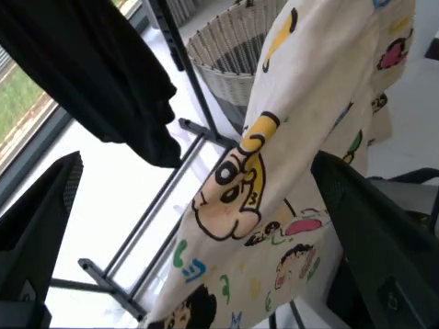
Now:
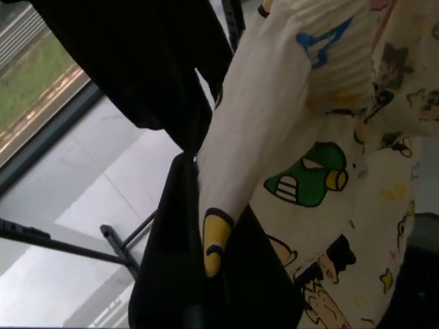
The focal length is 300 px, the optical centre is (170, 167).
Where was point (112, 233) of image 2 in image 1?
[91, 264]
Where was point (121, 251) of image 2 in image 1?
[103, 279]
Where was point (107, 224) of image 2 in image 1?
[84, 258]
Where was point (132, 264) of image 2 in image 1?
[117, 290]
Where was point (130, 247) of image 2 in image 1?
[112, 275]
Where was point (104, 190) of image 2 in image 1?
[75, 226]
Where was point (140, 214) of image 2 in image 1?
[116, 241]
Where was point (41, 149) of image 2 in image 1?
[2, 200]
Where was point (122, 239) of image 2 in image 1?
[102, 268]
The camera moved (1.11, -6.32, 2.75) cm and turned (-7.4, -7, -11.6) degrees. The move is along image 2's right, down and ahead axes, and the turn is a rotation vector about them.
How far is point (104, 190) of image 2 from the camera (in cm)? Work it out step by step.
Match in image 1: (75, 226)
Lens distortion: small
With the camera's turn undone = (75, 226) rotated by (7.4, 7, 11.6) degrees = (109, 170)
Shift in y = 170 - 190 = -20 px
Pixels from centre = 170 - 167 = 3 px
Depth = (focal length × move down - pixels from centre × move ahead) / shift = (300 × (-6.32) - 3 × 2.75) / (-20) = (-1896 - 8.25) / (-20) = -1904.25 / (-20) = 95.2 cm
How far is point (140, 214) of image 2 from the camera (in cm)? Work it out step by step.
Match in image 1: (116, 241)
Lens distortion: small
With the camera's turn undone = (116, 241) rotated by (7.4, 7, 11.6) degrees = (144, 192)
Shift in y = 192 - 214 = -22 px
Pixels from centre = 192 - 167 = 25 px
Depth = (focal length × move down - pixels from centre × move ahead) / shift = (300 × (-6.32) - 25 × 2.75) / (-22) = (-1896 - 68.75) / (-22) = -1964.75 / (-22) = 89.3 cm
